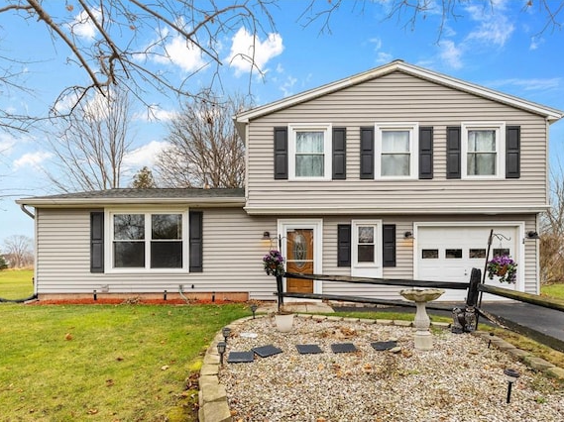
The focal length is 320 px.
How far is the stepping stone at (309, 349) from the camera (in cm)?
440.2
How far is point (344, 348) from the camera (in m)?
4.438
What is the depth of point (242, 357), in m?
4.074
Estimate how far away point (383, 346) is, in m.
4.531
